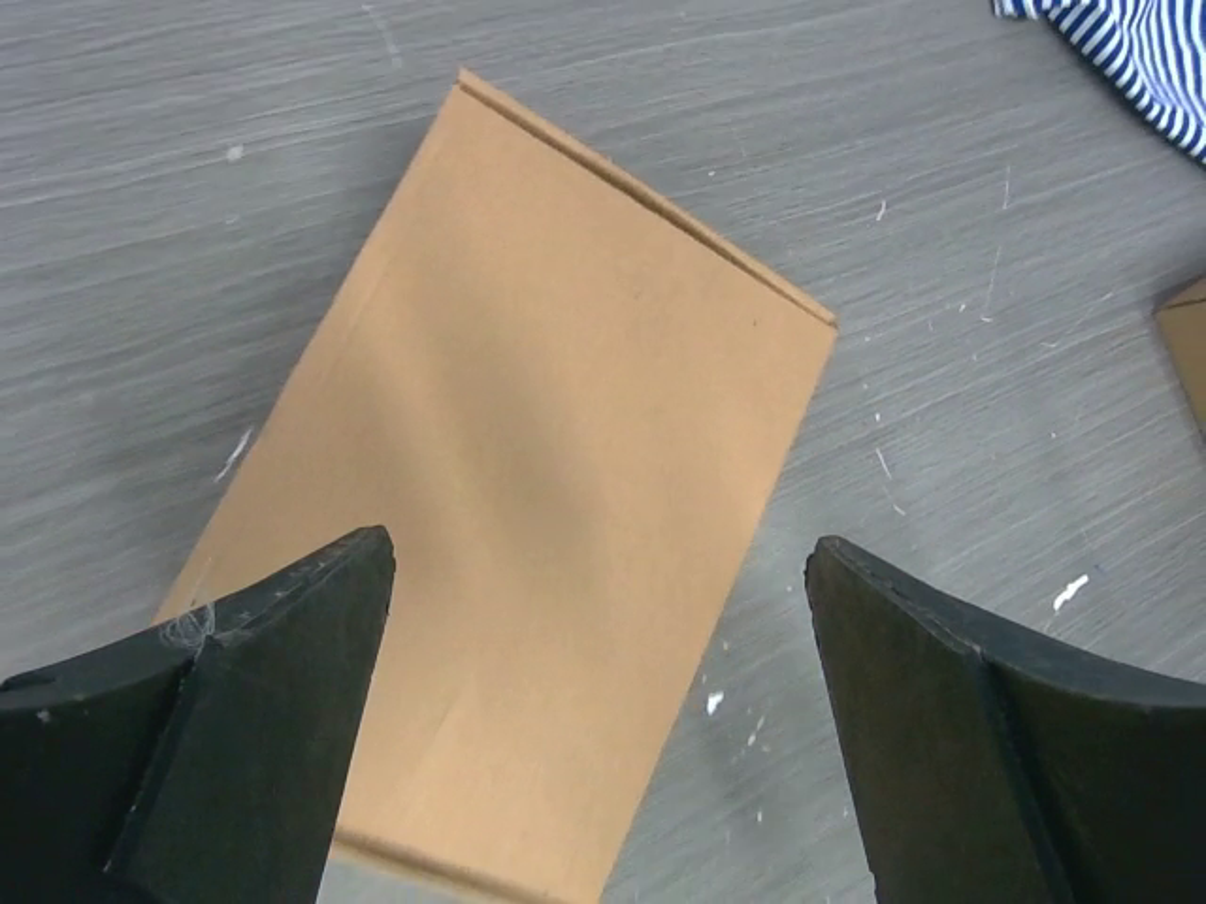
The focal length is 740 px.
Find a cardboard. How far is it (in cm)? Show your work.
Pixel: (551, 381)
Edge pixels: (283, 393), (711, 632)
Size in the image = √((711 − 283)² + (632 − 393)²) = 490 px
Physical size ≈ 17.7 cm
Distance from the camera = focal length × physical size / size in the image = 740 × 17.7 / 490 = 26.7 cm
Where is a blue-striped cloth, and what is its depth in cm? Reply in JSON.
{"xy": [1144, 46], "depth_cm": 44.5}
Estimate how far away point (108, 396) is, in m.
0.281
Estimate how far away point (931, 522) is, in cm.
39.9
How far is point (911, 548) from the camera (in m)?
0.394
